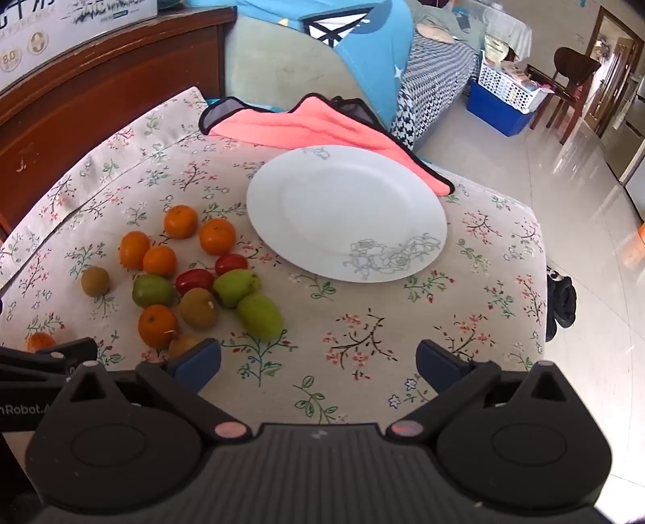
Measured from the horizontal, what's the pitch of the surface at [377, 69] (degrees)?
83 degrees
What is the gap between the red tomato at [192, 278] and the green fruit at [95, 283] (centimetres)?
7 centimetres
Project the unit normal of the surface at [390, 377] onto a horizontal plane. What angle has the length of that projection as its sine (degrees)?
0 degrees
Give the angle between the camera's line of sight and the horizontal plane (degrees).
52 degrees
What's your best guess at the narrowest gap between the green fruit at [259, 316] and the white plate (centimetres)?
5 centimetres
